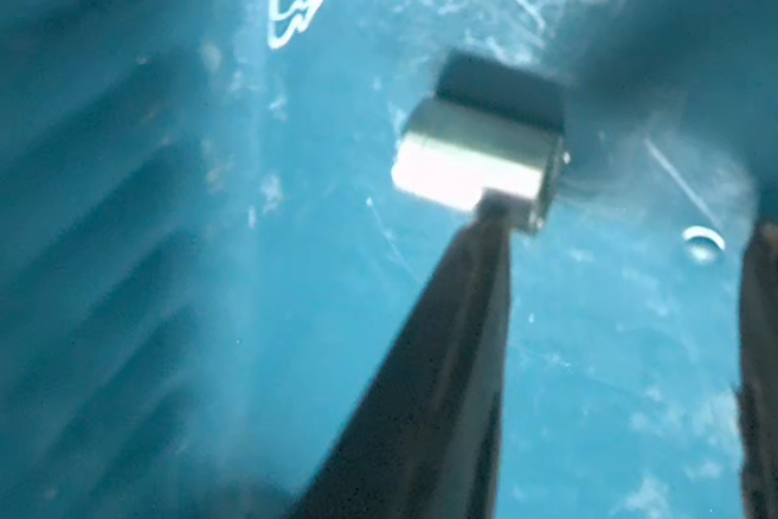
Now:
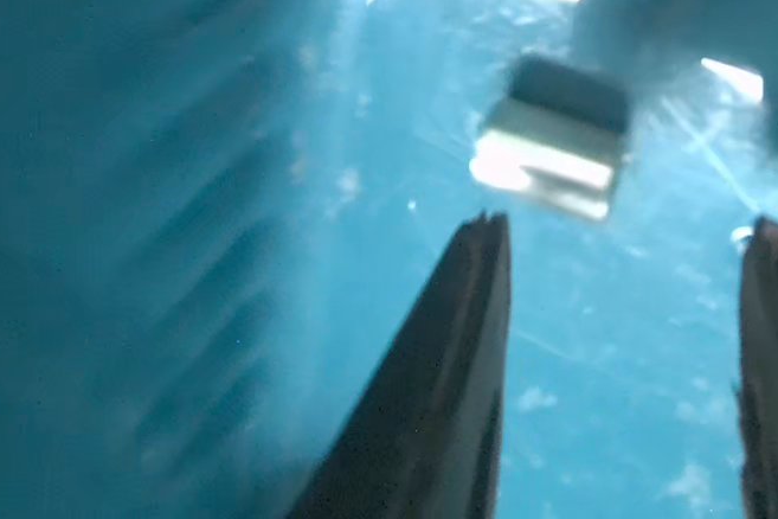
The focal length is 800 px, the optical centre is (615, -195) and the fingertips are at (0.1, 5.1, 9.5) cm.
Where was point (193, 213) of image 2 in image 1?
[98, 222]
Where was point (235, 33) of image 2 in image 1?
[127, 31]
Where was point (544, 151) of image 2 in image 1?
[471, 153]
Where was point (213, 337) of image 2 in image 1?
[132, 353]
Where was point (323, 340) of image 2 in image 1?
[255, 357]
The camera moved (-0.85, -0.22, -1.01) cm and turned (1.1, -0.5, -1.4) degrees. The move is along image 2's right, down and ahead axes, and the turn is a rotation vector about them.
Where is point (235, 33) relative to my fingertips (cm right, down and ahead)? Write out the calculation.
Same point in image 1: (127, 31)
Lens distortion: small
Without the rotation = (127, 31) rotated by (-1.1, 0.5, 1.4) degrees = (128, 34)
Disparity in x = 128 - 235 = -107 px
Pixels from centre = 128 - 615 = -487 px
Depth = (focal length * move right - pixels from centre * move ahead) / disparity = (800 * (-0.85) - (-487) * (-1.01)) / (-107) = (-680 - 491.87) / (-107) = -1171.87 / (-107) = 11.0 cm
Right of the camera ≈ -5.2 cm
Down from the camera ≈ 2.9 cm
Offset = (right, down, depth) - fingertips = (-5.2, 2.9, 11.0) - (0.1, 5.1, 9.5) = (-5.3, -2.2, 1.5) cm
Is that point where the fingertips would close? no
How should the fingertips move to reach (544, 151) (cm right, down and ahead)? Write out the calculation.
Same point in image 1: (471, 153)
Lens distortion: small
Without the rotation = (471, 153) rotated by (-1.1, 0.5, 1.4) degrees = (468, 167)
Disparity in x = 468 - 544 = -76 px
Pixels from centre = 468 - 615 = -147 px
Depth = (focal length * move right - pixels from centre * move ahead) / disparity = (800 * (-0.85) - (-147) * (-1.01)) / (-76) = (-680 - 148.47) / (-76) = -828.47 / (-76) = 10.9 cm
Right of the camera ≈ -1.0 cm
Down from the camera ≈ 4.4 cm
Offset = (right, down, depth) - fingertips = (-1.0, 4.4, 10.9) - (0.1, 5.1, 9.5) = (-1.1, -0.7, 1.4) cm
Is that point where the fingertips would close? no
